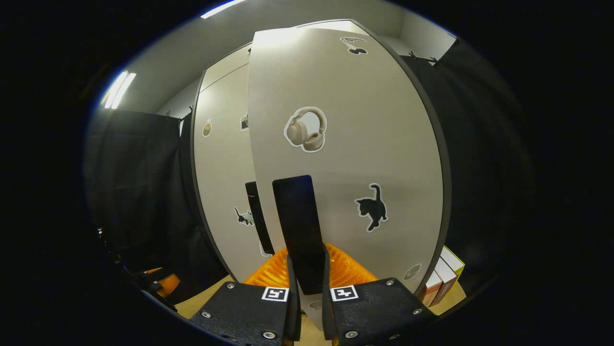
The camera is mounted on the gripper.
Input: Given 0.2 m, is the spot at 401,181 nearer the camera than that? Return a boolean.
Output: True
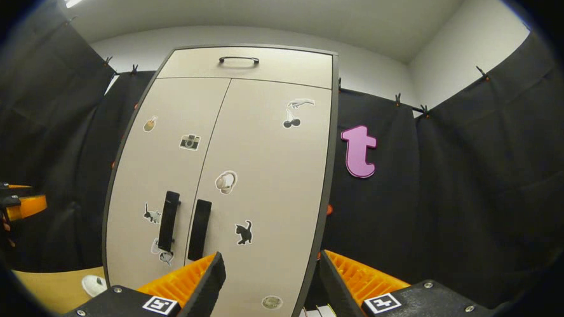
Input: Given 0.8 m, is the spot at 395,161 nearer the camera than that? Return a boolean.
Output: False
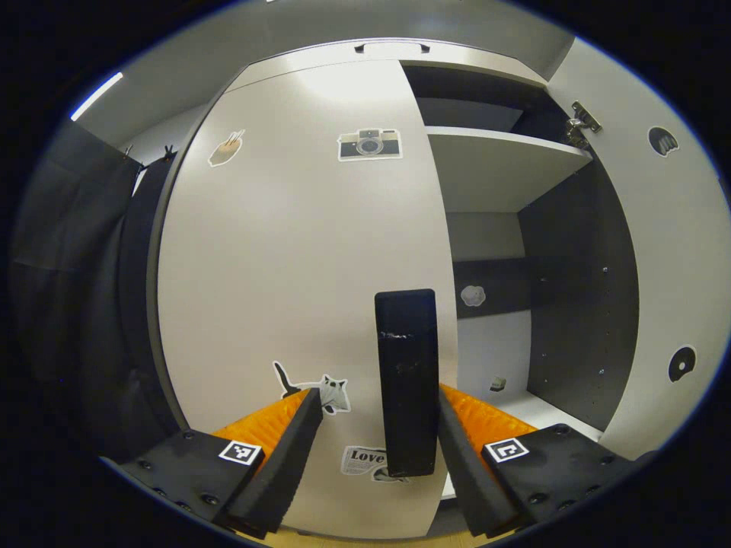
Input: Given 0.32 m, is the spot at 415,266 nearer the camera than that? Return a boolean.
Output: True
